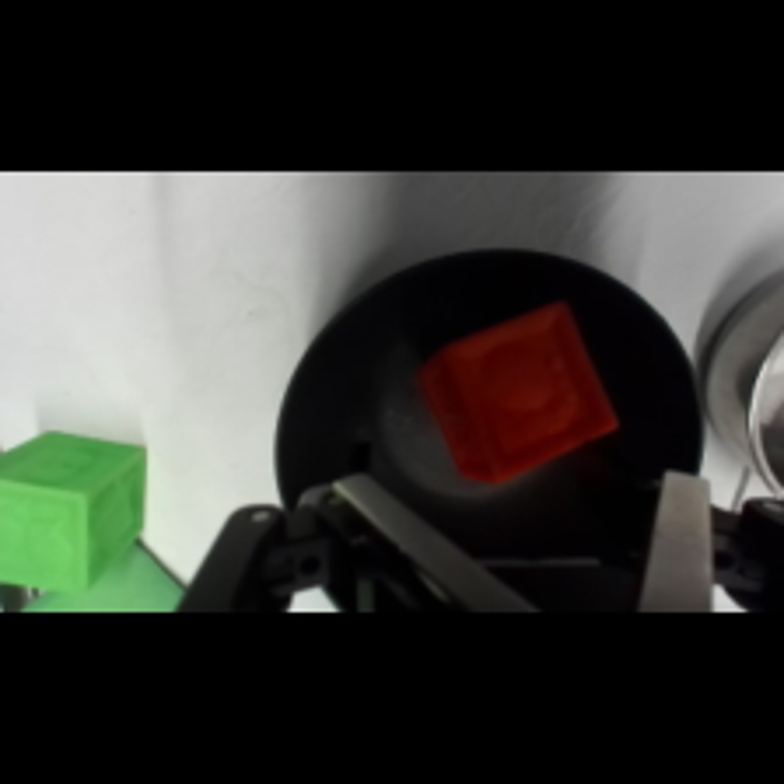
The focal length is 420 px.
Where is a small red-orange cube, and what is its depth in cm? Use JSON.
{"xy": [512, 397], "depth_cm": 16.6}
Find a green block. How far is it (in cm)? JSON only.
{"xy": [68, 505], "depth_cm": 19.4}
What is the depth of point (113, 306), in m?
0.219
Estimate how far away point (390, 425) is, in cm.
23.3
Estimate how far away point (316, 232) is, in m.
0.210
